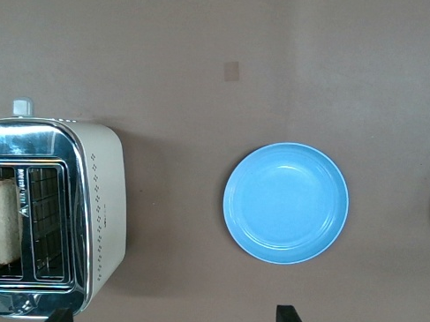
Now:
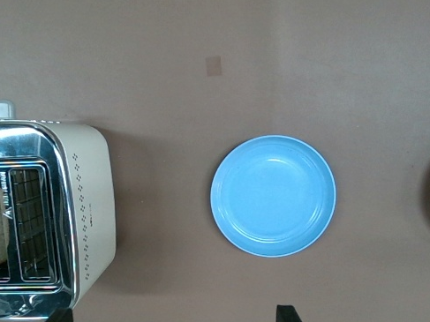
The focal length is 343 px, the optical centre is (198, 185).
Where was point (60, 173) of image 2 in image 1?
[79, 173]
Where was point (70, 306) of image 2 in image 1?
[81, 306]
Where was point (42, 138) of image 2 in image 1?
[62, 137]
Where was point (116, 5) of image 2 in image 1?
[136, 7]
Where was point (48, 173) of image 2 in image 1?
[66, 172]
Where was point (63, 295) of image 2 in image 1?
[76, 295]
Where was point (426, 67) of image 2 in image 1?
out of view
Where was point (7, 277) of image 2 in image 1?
[20, 275]
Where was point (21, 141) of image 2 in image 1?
[41, 139]
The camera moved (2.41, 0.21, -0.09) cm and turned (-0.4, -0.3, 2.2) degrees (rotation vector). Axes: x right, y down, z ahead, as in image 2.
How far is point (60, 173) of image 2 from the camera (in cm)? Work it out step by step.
In image 1: (79, 173)
Lens distortion: small
Without the rotation = (79, 173) rotated by (0.4, 0.3, -2.2) degrees = (81, 175)
Disparity in x = 81 − 60 = 21 px
Pixels from centre = 81 − 198 = -117 px
Depth = (focal length × move right − pixels from centre × move ahead) ÷ disparity = (343 × 2.41 − (-117) × (-0.09)) ÷ 21 = (826.63 − 10.53) ÷ 21 = 816.1 ÷ 21 = 38.9 cm
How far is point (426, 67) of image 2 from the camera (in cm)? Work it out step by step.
In image 1: out of view, so can't triangulate
Depth by eye ≈ 52.4 cm
